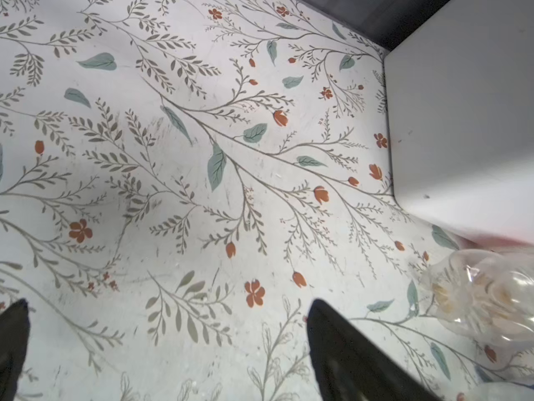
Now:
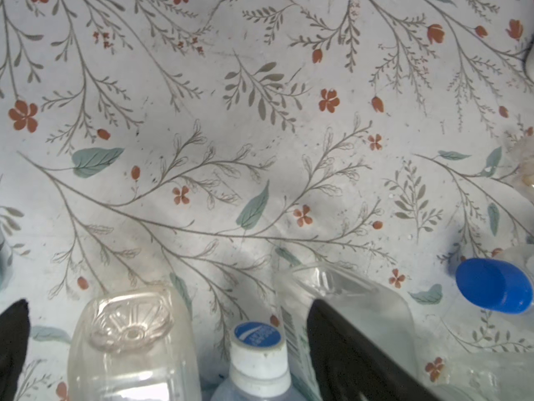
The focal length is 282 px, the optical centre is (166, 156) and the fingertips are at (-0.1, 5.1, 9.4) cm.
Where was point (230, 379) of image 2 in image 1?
out of view
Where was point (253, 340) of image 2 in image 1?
out of view
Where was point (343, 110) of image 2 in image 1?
[271, 298]
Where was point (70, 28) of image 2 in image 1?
out of view
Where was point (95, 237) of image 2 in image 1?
out of view
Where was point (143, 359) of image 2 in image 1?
out of view
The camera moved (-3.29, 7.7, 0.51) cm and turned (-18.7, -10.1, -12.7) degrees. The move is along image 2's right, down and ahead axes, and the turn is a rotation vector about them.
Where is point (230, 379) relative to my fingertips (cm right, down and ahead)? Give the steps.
Match in image 1: out of view, so can't triangulate
Depth ≈ 15.6 cm
Right of the camera ≈ 3.5 cm
Down from the camera ≈ 11.5 cm
Offset = (right, down, depth) − fingertips = (3.5, 11.5, 15.6) − (-0.1, 5.1, 9.4) = (3.6, 6.4, 6.2) cm
Between the fingers? no
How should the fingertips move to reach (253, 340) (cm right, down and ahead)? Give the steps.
Match in image 1: out of view, so can't triangulate
Depth ≈ 15.1 cm
Right of the camera ≈ 4.6 cm
Down from the camera ≈ 9.2 cm
Offset = (right, down, depth) − fingertips = (4.6, 9.2, 15.1) − (-0.1, 5.1, 9.4) = (4.7, 4.1, 5.7) cm
Between the fingers? no
